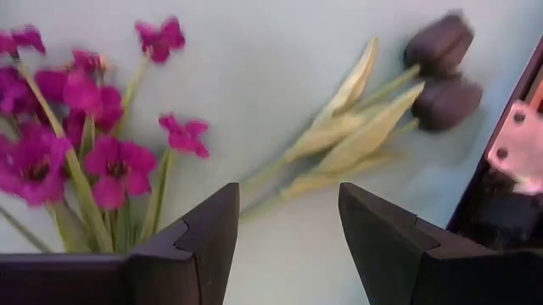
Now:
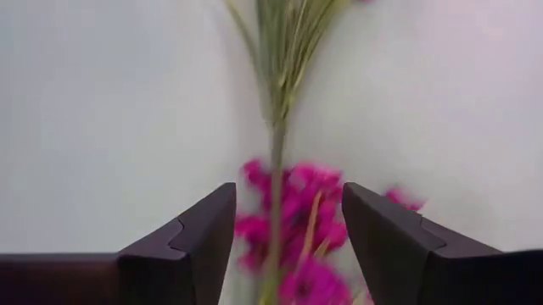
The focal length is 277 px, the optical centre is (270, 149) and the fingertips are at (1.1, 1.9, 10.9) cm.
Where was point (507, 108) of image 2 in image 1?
out of view
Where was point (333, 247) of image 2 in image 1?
[104, 125]
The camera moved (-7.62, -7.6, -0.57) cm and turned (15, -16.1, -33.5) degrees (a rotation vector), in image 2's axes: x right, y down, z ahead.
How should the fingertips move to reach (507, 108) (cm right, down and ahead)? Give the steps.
In image 1: out of view, so can't triangulate
Depth ≈ 20.1 cm
Right of the camera ≈ 17.5 cm
Down from the camera ≈ -3.1 cm
Offset = (right, down, depth) - fingertips = (17.5, -3.1, 20.1) - (1.1, 1.9, 10.9) = (16.4, -5.0, 9.2) cm
Between the fingers? no
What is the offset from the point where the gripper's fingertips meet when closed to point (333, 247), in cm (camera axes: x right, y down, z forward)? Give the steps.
In image 1: (104, 125)
Lens distortion: small
Without the rotation = (104, 125) rotated by (-15, 16.1, 33.5) degrees = (211, 137)
Parallax in x = 211 - 333 = -122 px
Pixels from centre = 211 - 270 = -59 px
Depth = (focal length × move right - pixels from centre × move ahead) / parallax = (277 × (-7.62) - (-59) × (-0.57)) / (-122) = (-2110.74 - 33.63) / (-122) = -2144.37 / (-122) = 17.6 cm
Right of the camera = (x - centre x) × depth / focal length = (333 - 270) × 17.6 / 277 = 4.0 cm
Down from the camera = (y - centre y) × depth / focal length = (247 - 149) × 17.6 / 277 = 6.2 cm
Offset = (right, down, depth) - fingertips = (4.0, 6.2, 17.6) - (1.1, 1.9, 10.9) = (2.9, 4.3, 6.7) cm
Between the fingers? no
